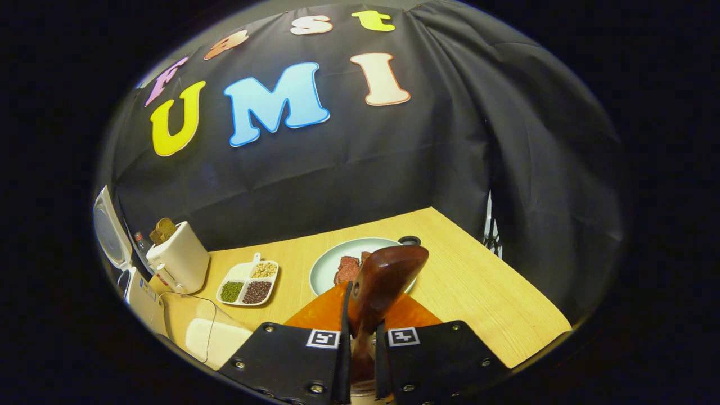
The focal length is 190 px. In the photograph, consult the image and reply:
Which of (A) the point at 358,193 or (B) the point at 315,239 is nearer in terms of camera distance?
(B) the point at 315,239

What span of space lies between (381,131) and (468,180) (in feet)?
1.225

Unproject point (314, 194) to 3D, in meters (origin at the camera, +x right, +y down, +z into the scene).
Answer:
(-0.149, -0.044, 0.568)

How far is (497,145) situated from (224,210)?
0.992 m

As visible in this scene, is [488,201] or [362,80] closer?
[362,80]

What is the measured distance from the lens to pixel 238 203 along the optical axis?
520 millimetres

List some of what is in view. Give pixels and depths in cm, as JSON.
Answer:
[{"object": "wooden spoon", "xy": [382, 282], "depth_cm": 6.8}]

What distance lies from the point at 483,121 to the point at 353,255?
26.28 inches

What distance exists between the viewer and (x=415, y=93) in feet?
1.655

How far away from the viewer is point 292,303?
0.265 meters

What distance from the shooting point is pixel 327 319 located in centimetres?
8.2

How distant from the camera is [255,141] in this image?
476 mm

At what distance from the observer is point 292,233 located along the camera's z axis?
59.6 cm

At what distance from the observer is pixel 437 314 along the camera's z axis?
0.676 ft

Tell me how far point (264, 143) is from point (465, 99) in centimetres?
74.1

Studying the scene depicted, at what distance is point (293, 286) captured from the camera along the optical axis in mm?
308

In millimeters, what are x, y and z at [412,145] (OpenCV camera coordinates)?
(169, -228, 560)

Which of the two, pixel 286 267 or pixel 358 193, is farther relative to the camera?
pixel 358 193
